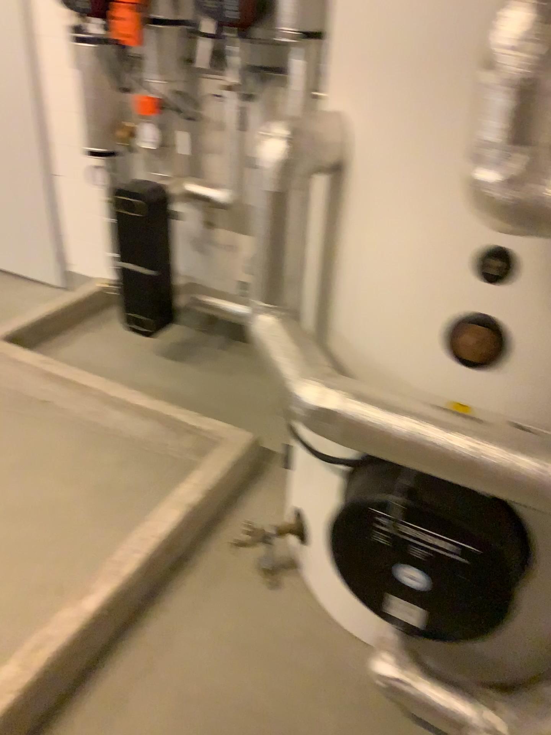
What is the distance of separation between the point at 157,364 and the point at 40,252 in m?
0.99

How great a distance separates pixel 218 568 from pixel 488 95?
1.39 meters

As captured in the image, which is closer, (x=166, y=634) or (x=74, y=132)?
(x=166, y=634)

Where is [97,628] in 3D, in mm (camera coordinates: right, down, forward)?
(-423, 643, 1464)

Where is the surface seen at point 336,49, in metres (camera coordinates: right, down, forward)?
(0.10, -0.52, 1.02)

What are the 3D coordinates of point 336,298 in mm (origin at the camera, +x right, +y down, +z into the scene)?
(120, -119, 1192)

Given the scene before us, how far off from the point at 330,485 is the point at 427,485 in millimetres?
456

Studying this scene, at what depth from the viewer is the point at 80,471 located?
6.76ft

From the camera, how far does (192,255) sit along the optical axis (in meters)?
2.69

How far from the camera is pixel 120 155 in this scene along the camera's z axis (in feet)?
8.68

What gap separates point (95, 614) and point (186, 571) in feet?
1.05

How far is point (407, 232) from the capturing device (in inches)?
42.6

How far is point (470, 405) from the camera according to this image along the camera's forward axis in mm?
1152

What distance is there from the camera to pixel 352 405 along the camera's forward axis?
103cm

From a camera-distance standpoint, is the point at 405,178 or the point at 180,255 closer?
the point at 405,178

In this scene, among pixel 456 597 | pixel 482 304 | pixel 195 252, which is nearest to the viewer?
pixel 482 304

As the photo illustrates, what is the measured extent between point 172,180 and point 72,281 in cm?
100

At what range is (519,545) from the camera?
3.97 ft

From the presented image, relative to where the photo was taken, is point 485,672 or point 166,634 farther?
point 166,634

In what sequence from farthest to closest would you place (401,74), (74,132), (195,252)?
(74,132)
(195,252)
(401,74)

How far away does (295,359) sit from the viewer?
3.77 ft

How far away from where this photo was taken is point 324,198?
3.74 feet

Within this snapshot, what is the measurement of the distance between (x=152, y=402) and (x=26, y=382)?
53 cm
